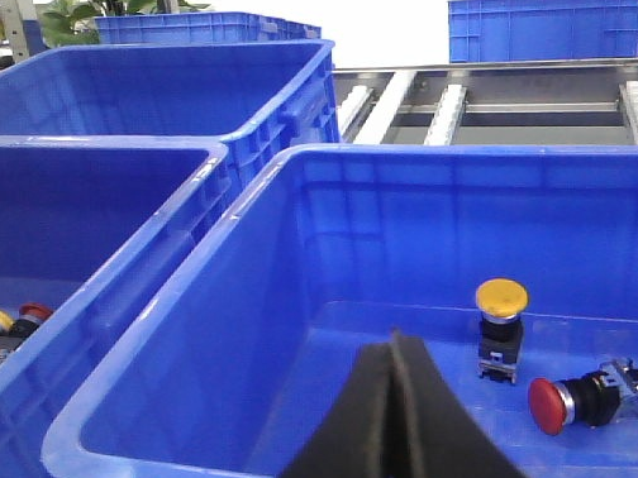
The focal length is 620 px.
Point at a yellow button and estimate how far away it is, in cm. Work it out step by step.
Location: (503, 297)
Opposite edges: (476, 298), (528, 298)
Size in the image = 528 − 476 = 52 px
Physical size ≈ 3.8 cm
Depth = focal length × physical size / size in the image = 620 × 3.8 / 52 = 45.3 cm
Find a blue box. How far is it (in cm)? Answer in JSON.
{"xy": [590, 25], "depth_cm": 142.3}
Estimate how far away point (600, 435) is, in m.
0.449
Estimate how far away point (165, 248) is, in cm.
43.6
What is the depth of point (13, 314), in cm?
61.0
